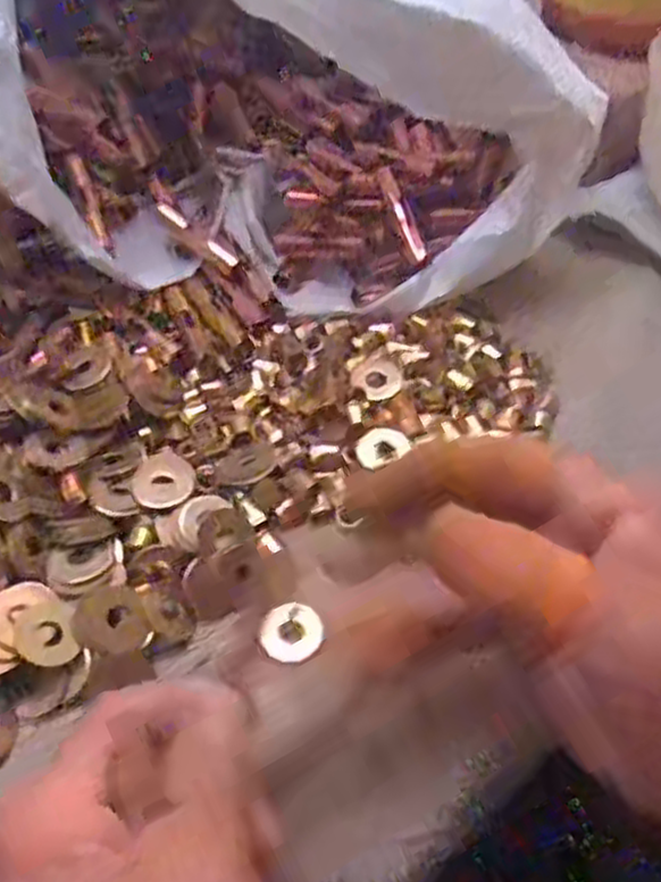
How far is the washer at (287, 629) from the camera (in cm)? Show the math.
Edges: (258, 633), (325, 633)
Physical size: about 2.3 cm
Size in pixels = 325 - 258 = 67 px
Focal length: about 830 px
Distance from the camera = focal length * physical size / size in pixels = 830 * 2.3 / 67 = 28.5 cm
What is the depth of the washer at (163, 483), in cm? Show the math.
Edges: (130, 479), (196, 479)
Physical size: about 2.4 cm
Size in pixels = 196 - 130 = 66 px
Distance from the camera = focal length * physical size / size in pixels = 830 * 2.4 / 66 = 30.2 cm
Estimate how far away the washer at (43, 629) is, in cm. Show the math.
Edges: (47, 600), (47, 667)
Physical size: about 2.1 cm
Size in pixels = 667 - 600 = 67 px
Distance from the camera = focal length * physical size / size in pixels = 830 * 2.1 / 67 = 26.0 cm
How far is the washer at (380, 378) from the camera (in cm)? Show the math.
Edges: (350, 380), (404, 380)
Physical size: about 2.2 cm
Size in pixels = 404 - 350 = 54 px
Distance from the camera = focal length * physical size / size in pixels = 830 * 2.2 / 54 = 33.8 cm
